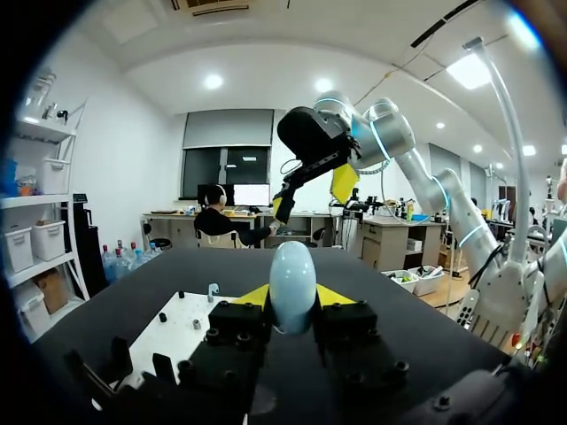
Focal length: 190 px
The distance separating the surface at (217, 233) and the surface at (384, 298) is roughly 1.48 m.
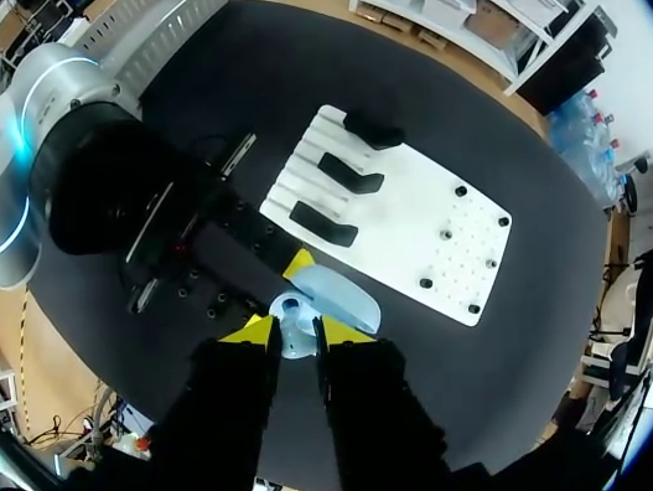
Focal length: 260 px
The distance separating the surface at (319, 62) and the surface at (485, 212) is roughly 0.30 m.
